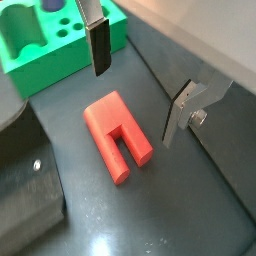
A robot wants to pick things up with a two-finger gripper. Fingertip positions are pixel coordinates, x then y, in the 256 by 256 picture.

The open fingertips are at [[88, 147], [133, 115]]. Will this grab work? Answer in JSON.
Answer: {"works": true}

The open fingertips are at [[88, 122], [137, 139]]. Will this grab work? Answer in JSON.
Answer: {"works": false, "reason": "too_narrow"}

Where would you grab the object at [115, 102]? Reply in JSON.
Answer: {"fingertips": [[91, 155], [138, 121]]}

